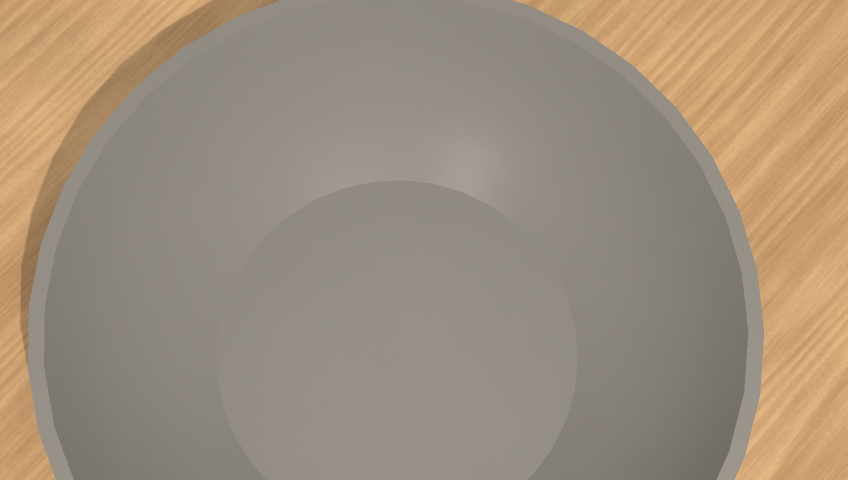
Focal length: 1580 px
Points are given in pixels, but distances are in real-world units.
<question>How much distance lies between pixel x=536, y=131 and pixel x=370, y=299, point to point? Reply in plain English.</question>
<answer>Just about 1.9 inches.</answer>
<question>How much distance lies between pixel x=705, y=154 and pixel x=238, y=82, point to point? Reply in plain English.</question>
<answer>Just about 3.7 inches.</answer>
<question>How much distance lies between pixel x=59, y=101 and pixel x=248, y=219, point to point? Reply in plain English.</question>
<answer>Just about 2.0 inches.</answer>
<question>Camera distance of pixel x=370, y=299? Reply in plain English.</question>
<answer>Approximately 13.0 inches.</answer>
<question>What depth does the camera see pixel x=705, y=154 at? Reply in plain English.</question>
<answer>About 12.1 inches.</answer>
